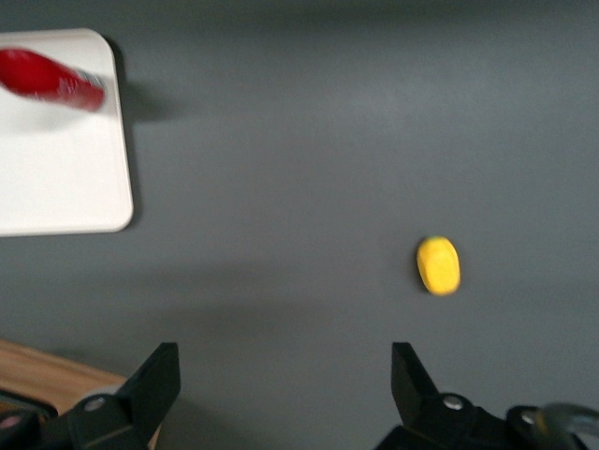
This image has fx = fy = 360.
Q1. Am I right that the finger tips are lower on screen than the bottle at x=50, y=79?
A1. yep

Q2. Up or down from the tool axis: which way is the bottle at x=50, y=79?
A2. up

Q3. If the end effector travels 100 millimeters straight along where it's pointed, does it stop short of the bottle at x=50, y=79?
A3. yep

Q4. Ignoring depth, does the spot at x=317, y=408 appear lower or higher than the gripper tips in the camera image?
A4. lower

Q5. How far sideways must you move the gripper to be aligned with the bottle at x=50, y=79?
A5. left 0.265 meters

